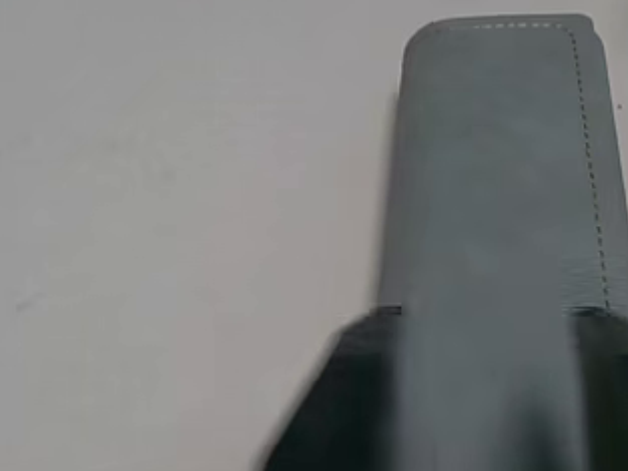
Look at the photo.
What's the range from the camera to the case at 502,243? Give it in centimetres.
16.9 centimetres

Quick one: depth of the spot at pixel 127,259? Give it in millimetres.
225 millimetres

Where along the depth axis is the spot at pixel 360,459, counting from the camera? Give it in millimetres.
85 millimetres

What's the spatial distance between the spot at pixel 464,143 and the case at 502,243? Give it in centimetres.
3.3 centimetres

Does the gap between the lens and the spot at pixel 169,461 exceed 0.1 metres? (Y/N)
Y

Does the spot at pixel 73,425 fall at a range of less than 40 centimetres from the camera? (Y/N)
Y

